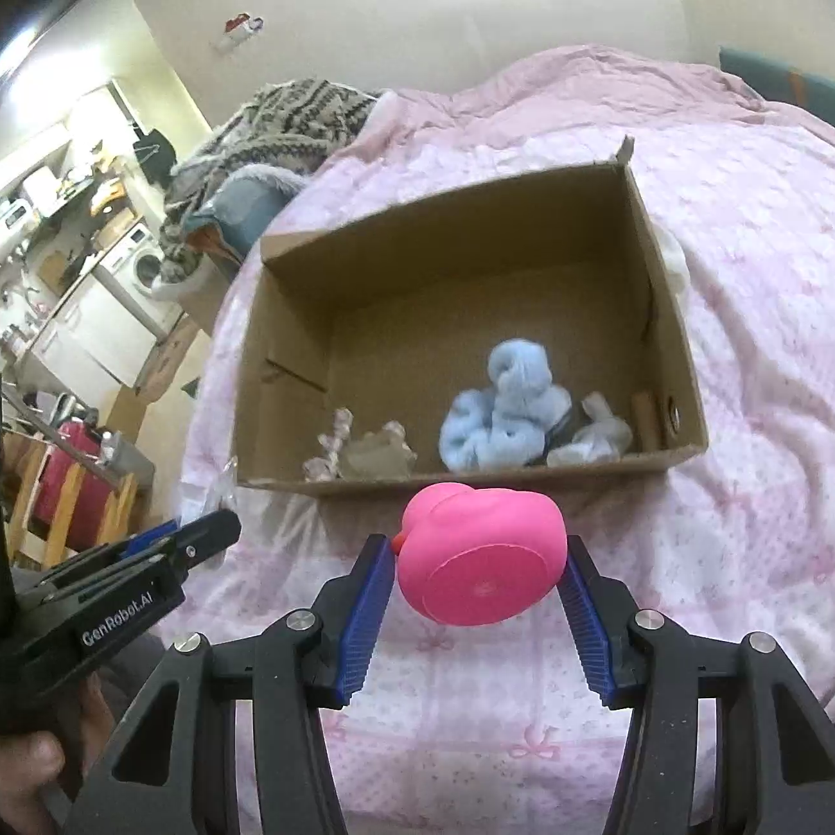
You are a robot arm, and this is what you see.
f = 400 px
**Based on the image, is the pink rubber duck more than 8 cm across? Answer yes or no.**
no

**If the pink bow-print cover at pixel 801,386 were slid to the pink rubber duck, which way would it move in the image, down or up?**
down

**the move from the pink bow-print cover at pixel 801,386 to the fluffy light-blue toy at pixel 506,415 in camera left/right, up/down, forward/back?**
23.8 cm to the left, 2.9 cm down and 0.9 cm back

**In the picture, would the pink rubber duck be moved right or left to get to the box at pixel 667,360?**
right

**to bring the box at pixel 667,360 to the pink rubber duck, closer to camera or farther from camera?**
closer

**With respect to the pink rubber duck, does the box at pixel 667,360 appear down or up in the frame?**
up

